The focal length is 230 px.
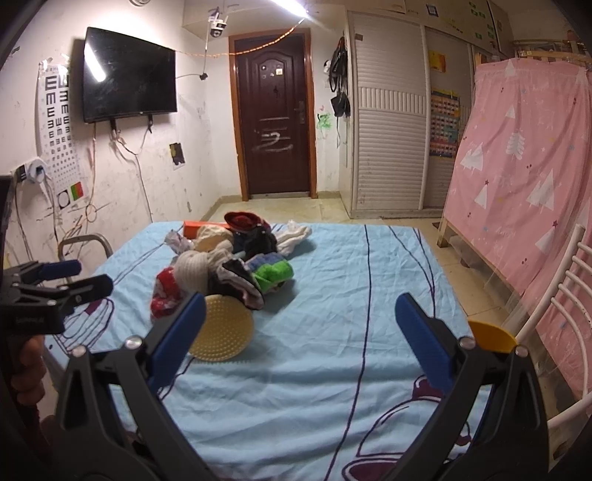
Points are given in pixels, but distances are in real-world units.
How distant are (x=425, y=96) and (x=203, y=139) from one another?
88.93 inches

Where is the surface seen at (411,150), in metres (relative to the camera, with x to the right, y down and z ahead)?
(1.029, -0.767, 1.819)

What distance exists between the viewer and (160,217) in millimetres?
1445

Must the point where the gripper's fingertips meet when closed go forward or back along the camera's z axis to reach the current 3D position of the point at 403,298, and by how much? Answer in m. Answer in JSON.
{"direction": "back", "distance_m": 0.027}

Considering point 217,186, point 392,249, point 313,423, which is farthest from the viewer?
point 217,186

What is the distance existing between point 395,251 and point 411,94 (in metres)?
1.96

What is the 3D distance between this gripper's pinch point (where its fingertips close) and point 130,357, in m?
0.10

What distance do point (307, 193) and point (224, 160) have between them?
3.537 feet

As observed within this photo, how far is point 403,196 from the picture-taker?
2043mm

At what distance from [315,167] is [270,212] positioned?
0.73m

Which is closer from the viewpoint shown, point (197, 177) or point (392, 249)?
point (392, 249)

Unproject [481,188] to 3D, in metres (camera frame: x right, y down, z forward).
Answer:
(1.172, -0.288, 1.098)

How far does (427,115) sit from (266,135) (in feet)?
5.68

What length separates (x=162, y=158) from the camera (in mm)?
1437

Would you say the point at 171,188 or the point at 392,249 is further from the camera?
the point at 171,188

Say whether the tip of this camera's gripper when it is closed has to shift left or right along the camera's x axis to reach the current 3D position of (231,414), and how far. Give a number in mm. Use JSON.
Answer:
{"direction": "left", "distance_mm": 55}

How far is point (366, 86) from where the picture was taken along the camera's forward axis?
1571 millimetres

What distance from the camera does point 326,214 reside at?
2272 mm

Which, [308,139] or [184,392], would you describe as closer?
[184,392]

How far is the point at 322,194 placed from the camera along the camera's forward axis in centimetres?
270.0

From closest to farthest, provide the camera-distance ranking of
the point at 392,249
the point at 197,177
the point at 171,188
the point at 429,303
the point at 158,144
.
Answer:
1. the point at 429,303
2. the point at 392,249
3. the point at 158,144
4. the point at 171,188
5. the point at 197,177

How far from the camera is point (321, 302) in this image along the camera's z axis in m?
0.25

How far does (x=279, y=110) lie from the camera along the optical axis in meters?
2.29

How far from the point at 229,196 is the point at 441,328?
2837mm

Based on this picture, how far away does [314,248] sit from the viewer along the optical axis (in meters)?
0.35

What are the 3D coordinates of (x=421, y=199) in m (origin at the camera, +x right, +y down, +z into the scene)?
(1.228, -0.343, 2.042)

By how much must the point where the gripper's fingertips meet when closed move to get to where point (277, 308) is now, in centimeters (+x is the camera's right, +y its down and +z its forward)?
(-2.6, 4.8, 11.6)
